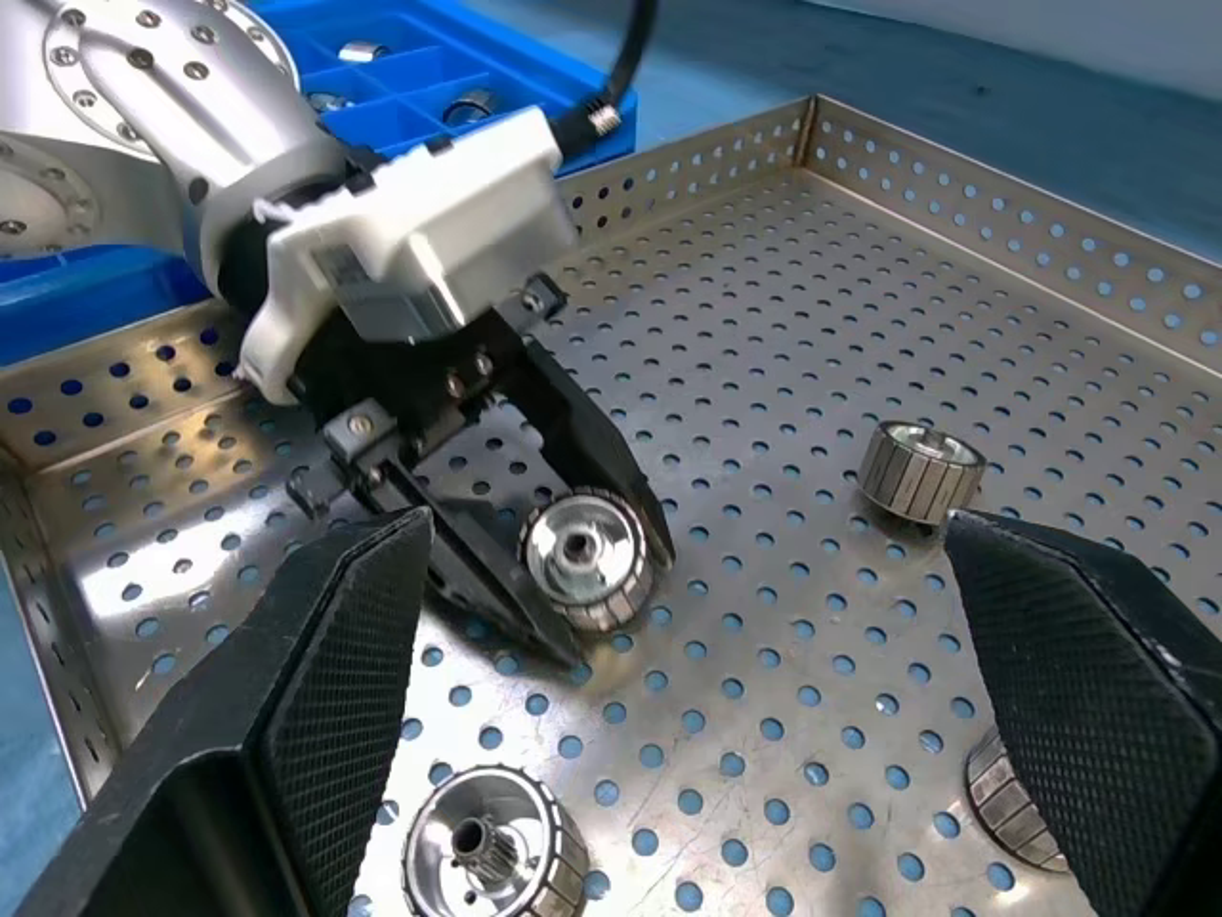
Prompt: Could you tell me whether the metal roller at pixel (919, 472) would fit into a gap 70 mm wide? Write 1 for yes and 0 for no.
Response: 1

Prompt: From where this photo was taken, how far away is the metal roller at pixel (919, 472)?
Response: 0.228 m.

